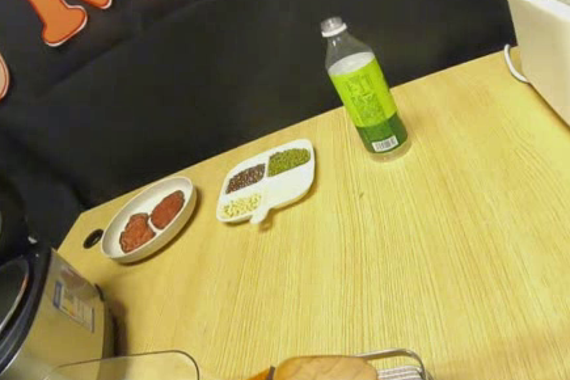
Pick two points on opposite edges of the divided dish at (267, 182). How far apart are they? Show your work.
Real size ≈ 17.6 cm
Edges: (216, 213), (314, 154)
Size in pixels = √((314 - 216)² + (213 - 154)²) = 114 px
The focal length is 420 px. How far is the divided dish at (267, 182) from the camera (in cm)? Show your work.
Depth = focal length × real size / size in pixels = 420 × 17.6 / 114 = 64.8 cm
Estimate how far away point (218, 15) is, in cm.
66.1
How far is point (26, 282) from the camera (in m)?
0.370
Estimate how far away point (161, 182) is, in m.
0.769
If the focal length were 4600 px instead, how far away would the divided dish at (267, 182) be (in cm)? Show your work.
Depth = focal length × real size / size in pixels = 4600 × 17.6 / 114 = 710.2 cm
